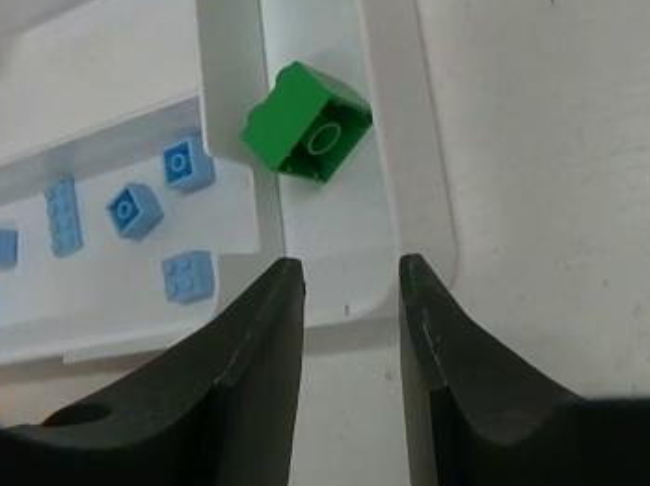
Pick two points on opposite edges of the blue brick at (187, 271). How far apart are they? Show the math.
Real size ≈ 1.7 cm
Edges: (184, 254), (192, 300)
Size in pixels = √((192 - 184)² + (300 - 254)²) = 47 px
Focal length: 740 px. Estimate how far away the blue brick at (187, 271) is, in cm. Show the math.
Distance = focal length · real size / size in pixels = 740 · 1.7 / 47 = 26.8 cm
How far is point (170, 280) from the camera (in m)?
0.273
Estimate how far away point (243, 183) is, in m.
0.273
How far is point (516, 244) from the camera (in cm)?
22.6
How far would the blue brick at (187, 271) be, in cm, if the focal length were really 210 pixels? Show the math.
Distance = focal length · real size / size in pixels = 210 · 1.7 / 47 = 7.6 cm
